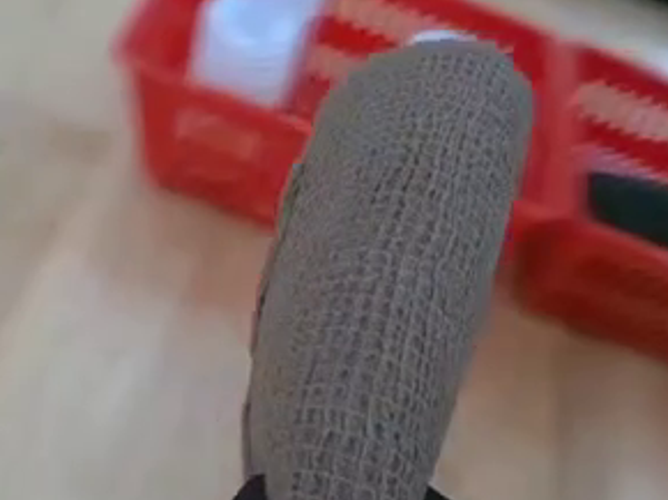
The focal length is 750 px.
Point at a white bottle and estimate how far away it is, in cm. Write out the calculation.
Location: (247, 31)
Edges: (196, 30), (300, 60)
Size in pixels = √((300 - 196)² + (60 - 30)²) = 108 px
Real size ≈ 3.6 cm
Depth = focal length · real size / size in pixels = 750 · 3.6 / 108 = 25.0 cm
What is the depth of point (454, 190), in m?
0.10
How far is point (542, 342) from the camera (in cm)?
28.6
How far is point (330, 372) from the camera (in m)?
0.09
